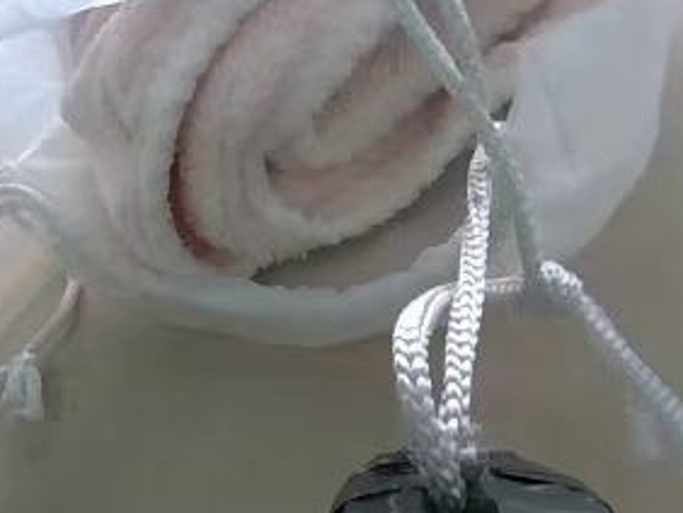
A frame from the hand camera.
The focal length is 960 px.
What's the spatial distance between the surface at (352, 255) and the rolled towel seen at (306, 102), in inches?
1.5 inches.

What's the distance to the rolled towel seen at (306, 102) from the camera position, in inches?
7.3 inches.

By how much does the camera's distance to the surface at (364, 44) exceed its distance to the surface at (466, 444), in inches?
3.7 inches.

